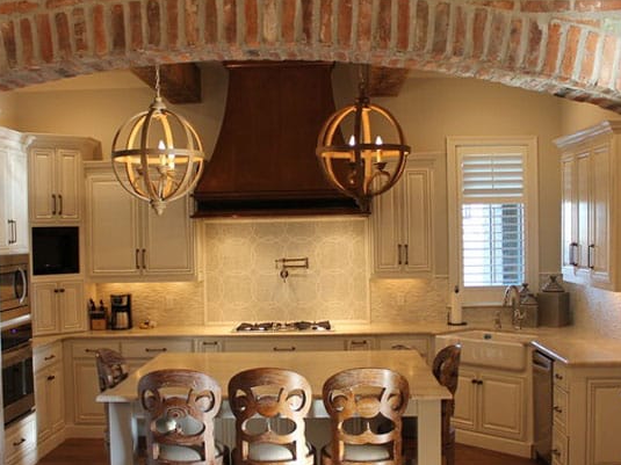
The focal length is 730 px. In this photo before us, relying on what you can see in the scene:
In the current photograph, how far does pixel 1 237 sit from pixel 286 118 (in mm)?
2708

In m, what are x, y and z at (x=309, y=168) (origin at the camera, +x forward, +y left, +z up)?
(6.62, 0.01, 0.58)

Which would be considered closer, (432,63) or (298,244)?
(432,63)

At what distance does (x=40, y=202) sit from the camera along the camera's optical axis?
252 inches

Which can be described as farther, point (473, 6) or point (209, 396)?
point (209, 396)

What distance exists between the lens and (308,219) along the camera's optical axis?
7.07m

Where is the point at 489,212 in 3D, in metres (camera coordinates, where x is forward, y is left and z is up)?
(7.05, -1.70, 0.18)

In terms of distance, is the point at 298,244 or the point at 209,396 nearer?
the point at 209,396

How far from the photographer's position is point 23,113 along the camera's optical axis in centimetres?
709

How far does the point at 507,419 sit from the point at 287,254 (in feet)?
8.37

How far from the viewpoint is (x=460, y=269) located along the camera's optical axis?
22.9 feet

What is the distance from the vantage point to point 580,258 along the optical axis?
5.77 metres

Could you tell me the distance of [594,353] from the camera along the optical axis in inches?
206

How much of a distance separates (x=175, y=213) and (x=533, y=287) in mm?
3445

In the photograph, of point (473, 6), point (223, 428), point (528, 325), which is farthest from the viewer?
point (528, 325)

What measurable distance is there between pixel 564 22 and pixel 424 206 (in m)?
4.02

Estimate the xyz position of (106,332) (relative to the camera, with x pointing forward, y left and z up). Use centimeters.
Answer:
(673, 192, -94)

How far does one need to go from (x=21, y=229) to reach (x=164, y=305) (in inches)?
69.3

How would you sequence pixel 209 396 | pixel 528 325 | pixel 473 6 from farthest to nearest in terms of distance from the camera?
pixel 528 325 > pixel 209 396 > pixel 473 6

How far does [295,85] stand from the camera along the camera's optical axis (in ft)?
22.2

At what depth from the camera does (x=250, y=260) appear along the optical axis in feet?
23.6

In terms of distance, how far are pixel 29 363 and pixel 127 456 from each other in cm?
193

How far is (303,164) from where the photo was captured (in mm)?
6635
